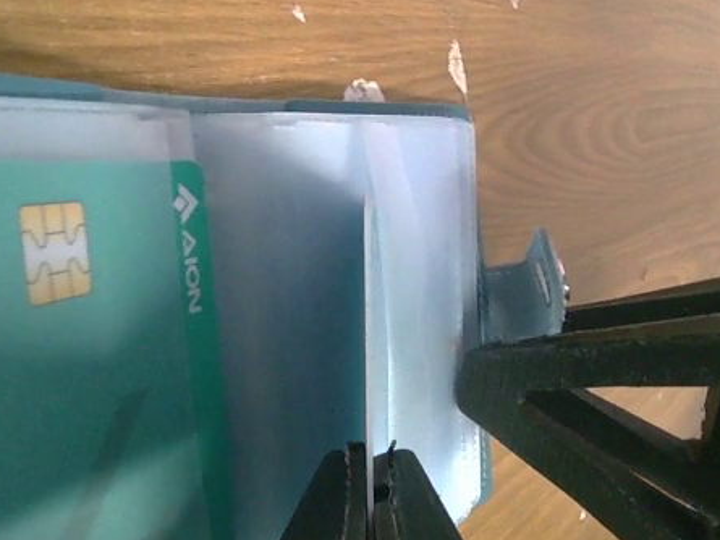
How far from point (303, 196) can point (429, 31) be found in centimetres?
6.7

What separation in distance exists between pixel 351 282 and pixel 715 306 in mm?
92

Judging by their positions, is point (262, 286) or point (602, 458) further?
point (602, 458)

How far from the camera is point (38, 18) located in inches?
3.44

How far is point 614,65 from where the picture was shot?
0.749ft

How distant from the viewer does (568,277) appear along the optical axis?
21.0 centimetres

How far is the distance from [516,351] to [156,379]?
0.256ft

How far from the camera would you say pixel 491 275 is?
155mm

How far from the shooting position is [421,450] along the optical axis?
5.33 inches

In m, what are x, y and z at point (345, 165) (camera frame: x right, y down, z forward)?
(-0.003, -0.018, 0.113)

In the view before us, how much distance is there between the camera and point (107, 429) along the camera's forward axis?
0.277 feet

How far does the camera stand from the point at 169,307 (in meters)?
0.090

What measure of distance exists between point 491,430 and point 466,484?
0.022 metres

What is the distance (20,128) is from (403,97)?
88mm

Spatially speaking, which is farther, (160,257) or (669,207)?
(669,207)

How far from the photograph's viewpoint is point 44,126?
78 millimetres

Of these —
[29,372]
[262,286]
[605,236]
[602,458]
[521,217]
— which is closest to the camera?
[29,372]

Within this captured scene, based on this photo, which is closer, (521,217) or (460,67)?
(460,67)

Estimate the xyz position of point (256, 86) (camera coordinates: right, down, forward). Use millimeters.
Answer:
(-19, -33, 115)

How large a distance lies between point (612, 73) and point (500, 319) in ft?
0.411

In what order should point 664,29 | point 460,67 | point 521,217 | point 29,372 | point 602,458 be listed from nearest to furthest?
point 29,372
point 602,458
point 460,67
point 521,217
point 664,29

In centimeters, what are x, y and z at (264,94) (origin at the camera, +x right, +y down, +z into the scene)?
(-1.7, -3.2, 11.6)

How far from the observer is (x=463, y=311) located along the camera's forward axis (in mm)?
145
